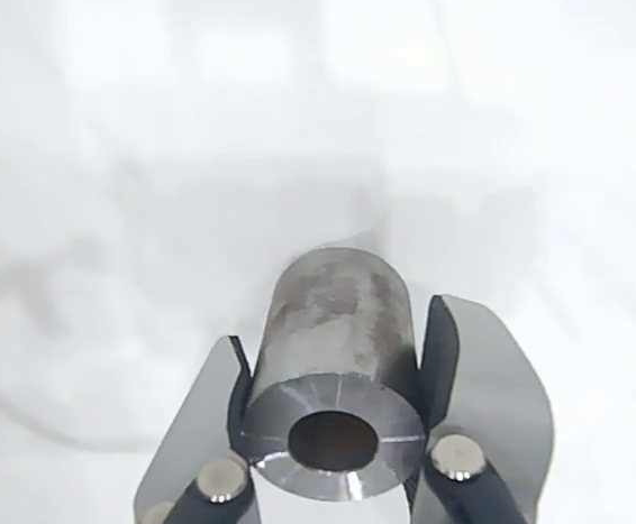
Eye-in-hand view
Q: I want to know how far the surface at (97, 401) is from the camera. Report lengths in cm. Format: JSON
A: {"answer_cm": 18.3}
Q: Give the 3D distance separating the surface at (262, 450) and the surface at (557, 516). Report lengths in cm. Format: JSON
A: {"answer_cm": 14.2}
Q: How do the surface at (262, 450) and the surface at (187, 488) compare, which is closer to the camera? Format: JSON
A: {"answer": "surface at (187, 488)"}
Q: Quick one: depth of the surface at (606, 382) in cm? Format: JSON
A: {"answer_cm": 15.6}
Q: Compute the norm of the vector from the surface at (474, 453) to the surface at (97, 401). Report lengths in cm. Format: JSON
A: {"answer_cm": 14.2}
